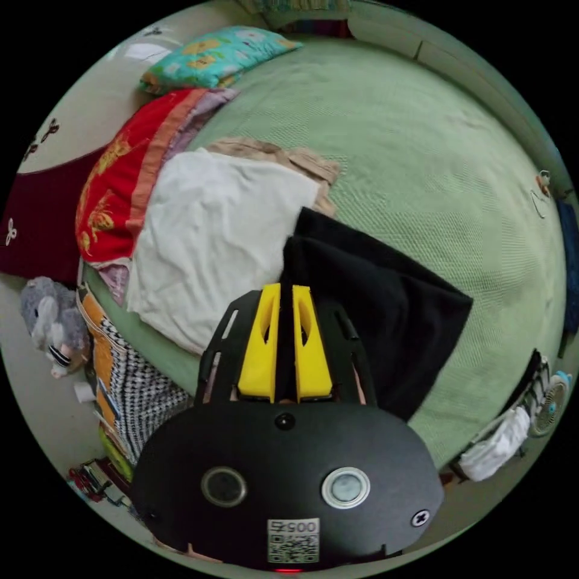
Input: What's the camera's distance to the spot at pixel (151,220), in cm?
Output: 21.3 centimeters
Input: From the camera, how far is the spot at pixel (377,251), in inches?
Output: 8.1 inches
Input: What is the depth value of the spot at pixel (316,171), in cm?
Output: 21.9 centimeters
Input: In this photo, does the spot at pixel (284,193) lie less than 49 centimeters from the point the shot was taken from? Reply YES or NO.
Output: YES
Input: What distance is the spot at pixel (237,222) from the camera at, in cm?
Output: 22.1 centimeters
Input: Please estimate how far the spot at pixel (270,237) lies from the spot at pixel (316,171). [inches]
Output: 5.1 inches
